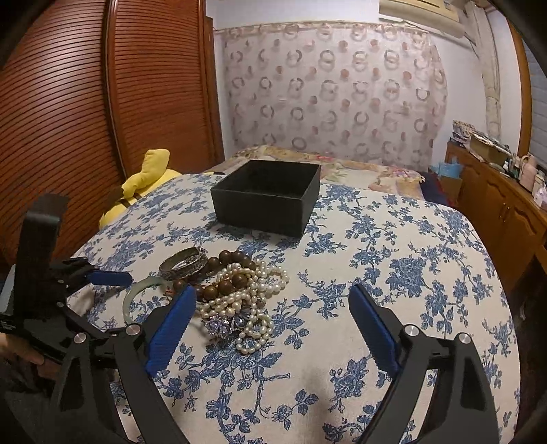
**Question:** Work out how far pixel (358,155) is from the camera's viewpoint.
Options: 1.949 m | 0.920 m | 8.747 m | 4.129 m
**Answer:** 1.949 m

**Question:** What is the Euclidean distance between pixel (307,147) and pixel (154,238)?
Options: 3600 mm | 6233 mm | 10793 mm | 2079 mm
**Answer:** 2079 mm

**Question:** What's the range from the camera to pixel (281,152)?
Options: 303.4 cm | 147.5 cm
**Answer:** 147.5 cm

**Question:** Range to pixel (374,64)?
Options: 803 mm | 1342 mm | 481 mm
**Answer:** 1342 mm

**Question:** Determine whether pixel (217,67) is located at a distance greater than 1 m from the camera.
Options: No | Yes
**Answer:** Yes

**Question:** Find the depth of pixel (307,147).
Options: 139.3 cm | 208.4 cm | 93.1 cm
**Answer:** 208.4 cm

